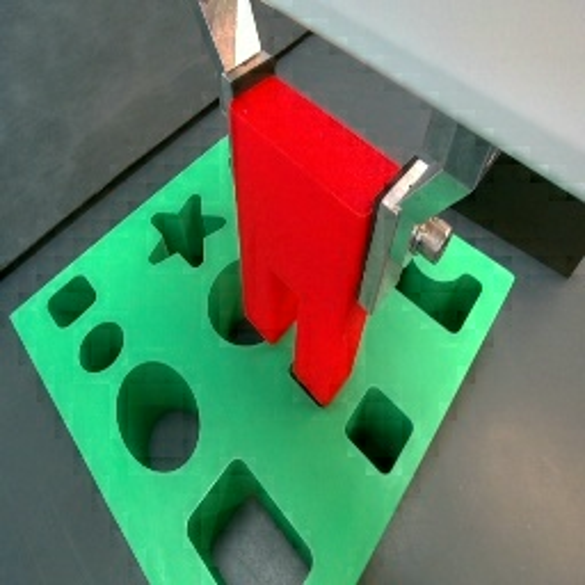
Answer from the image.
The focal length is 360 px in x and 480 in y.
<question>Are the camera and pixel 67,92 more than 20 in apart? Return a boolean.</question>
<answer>False</answer>
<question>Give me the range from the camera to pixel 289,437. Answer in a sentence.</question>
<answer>Pixel 289,437 lies at roughly 7.2 in from the camera.</answer>
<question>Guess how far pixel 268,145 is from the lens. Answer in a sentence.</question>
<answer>Measured from the camera, pixel 268,145 is 4.9 in away.</answer>
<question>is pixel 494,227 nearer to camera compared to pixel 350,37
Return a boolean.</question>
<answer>False</answer>
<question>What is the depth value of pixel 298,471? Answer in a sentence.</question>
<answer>Pixel 298,471 lies at roughly 6.9 in from the camera.</answer>
